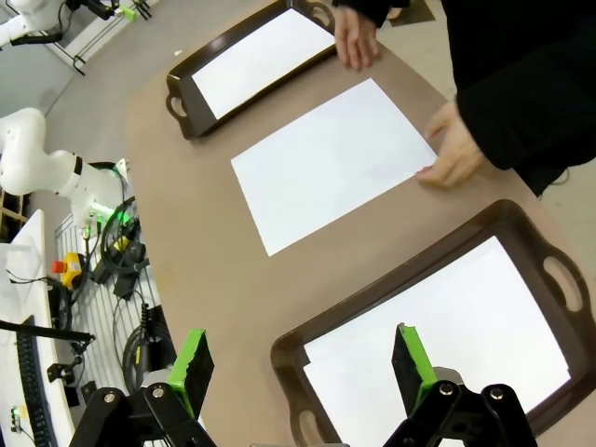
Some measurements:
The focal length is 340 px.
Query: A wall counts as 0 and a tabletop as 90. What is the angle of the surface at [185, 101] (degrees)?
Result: 88 degrees.
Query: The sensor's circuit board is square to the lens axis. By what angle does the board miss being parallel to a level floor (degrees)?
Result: 29 degrees.
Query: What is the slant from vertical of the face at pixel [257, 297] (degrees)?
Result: 90 degrees.
